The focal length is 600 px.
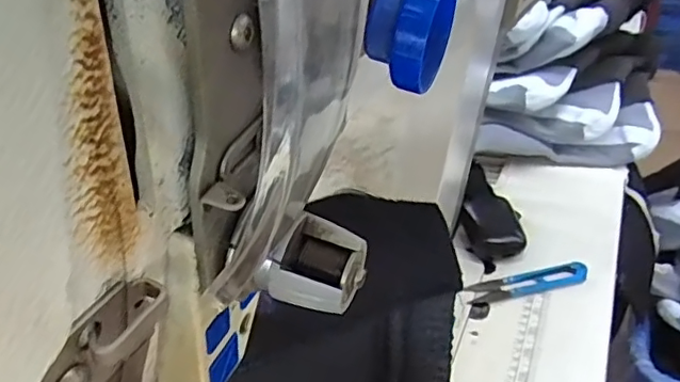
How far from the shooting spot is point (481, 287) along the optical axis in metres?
0.578

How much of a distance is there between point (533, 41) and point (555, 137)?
12.9 cm

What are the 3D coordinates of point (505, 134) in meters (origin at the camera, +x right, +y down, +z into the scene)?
(0.214, -0.072, 0.778)

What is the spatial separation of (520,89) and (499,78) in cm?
5.5

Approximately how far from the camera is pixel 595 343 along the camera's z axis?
52.2 cm

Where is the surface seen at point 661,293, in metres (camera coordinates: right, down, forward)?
(0.408, 0.131, 0.766)

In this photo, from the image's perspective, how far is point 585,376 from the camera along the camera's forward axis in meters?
0.489

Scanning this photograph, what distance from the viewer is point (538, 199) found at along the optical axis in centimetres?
70.4

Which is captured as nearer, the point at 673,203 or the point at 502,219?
the point at 502,219

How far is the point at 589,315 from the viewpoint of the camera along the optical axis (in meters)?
0.548

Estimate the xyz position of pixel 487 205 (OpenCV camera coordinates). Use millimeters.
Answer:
(164, 16, 670)

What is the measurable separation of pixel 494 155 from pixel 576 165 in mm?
102

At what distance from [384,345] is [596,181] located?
0.563 meters

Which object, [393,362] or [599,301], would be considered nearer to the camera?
[393,362]

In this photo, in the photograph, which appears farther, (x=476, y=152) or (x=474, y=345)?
(x=476, y=152)

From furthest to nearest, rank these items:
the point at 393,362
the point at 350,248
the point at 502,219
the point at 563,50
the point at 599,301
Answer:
the point at 563,50, the point at 502,219, the point at 599,301, the point at 393,362, the point at 350,248

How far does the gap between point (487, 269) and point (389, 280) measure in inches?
14.55

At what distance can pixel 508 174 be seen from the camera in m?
0.748

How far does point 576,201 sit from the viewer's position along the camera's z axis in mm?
701

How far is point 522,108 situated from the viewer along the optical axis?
76.4 centimetres

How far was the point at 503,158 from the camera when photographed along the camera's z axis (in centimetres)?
77.8

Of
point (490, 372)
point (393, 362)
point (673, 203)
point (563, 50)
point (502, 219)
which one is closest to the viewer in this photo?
point (393, 362)

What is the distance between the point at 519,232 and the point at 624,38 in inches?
17.32
